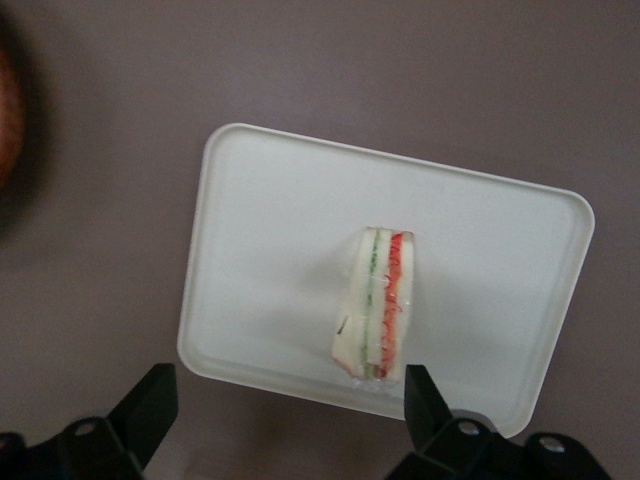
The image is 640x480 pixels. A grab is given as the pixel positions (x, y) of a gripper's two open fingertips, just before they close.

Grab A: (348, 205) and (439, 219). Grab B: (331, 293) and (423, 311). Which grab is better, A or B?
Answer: B

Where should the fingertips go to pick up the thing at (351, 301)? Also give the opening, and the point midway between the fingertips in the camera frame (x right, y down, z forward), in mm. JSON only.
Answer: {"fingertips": [[332, 303], [422, 312]], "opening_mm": 85, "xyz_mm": [51, 59, 365]}

